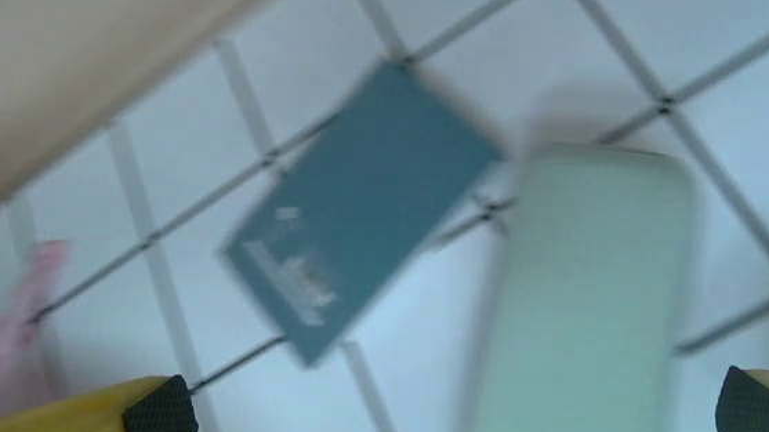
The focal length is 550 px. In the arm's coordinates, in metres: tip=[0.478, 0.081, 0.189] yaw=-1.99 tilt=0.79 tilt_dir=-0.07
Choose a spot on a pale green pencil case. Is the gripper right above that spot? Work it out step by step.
Pale green pencil case: at (581, 320)
Spot straight below the gripper: (564, 371)
Error right in the image ≈ 0.008 m
Error up in the image ≈ 0.019 m
Image right, in the arm's axes = (cos(yaw), sin(yaw)) = (cos(-1.99), sin(-1.99)) = (-0.407, -0.913)
Image up, in the arm's axes = (-sin(yaw), cos(yaw)) = (0.913, -0.407)
Move = error right * image right + error up * image up = 0.008 * (-0.407, -0.913) + 0.019 * (0.913, -0.407) = (0.014, -0.015) m
Target = tip + move = (0.478, 0.081) + (0.014, -0.015) = (0.492, 0.066) m
Distance to move = sqrt(0.014^2 + (-0.015)^2) = 0.021 m
Lined up (within 0.02 m)? 0.021 >= 0.02, so no
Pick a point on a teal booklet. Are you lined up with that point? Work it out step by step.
Teal booklet: at (359, 231)
Spot straight below the gripper: (564, 371)
Error right in the image ≈ -0.104 m
Error up in the image ≈ 0.070 m
Image right, in the arm's axes = (cos(yaw), sin(yaw)) = (cos(-1.99), sin(-1.99)) = (-0.407, -0.913)
Image up, in the arm's axes = (-sin(yaw), cos(yaw)) = (0.913, -0.407)
Move = error right * image right + error up * image up = -0.104 * (-0.407, -0.913) + 0.070 * (0.913, -0.407) = (0.106, 0.066) m
Target = tip + move = (0.478, 0.081) + (0.106, 0.066) = (0.584, 0.147) m
Distance to move = sqrt(0.106^2 + 0.066^2) = 0.125 m
Lined up (within 0.02 m)? 0.125 >= 0.02, so no
